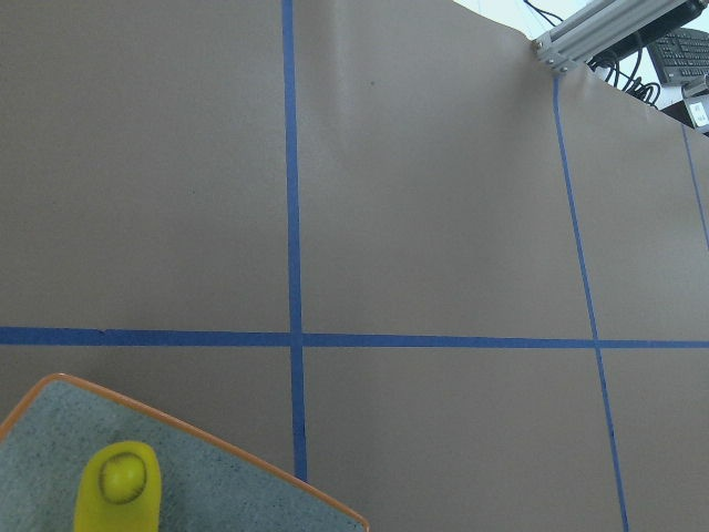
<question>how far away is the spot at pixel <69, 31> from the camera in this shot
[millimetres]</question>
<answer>343 millimetres</answer>
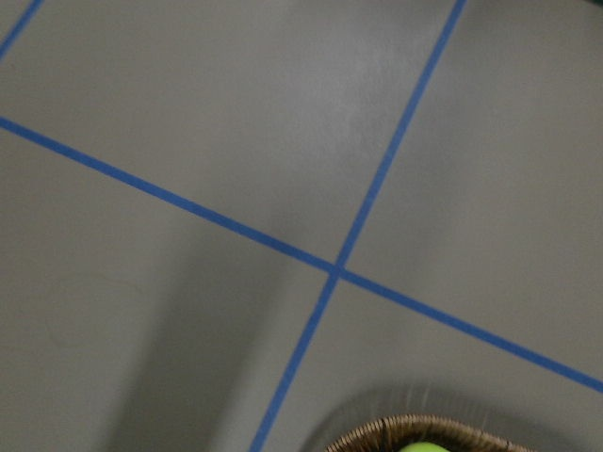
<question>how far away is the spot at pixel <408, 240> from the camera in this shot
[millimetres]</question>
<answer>383 millimetres</answer>
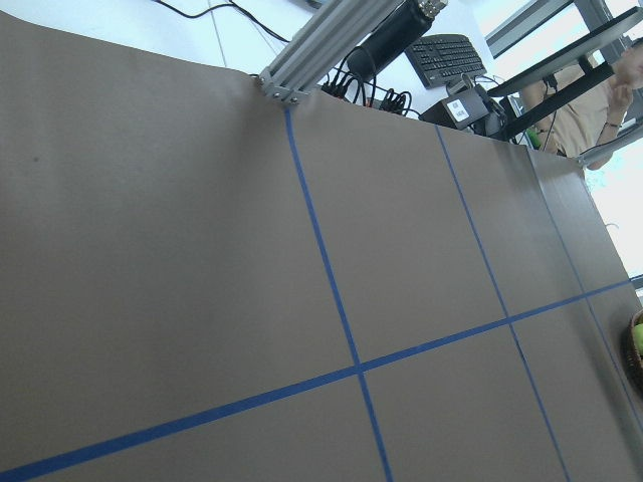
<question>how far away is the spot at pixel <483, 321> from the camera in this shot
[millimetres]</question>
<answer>794 millimetres</answer>
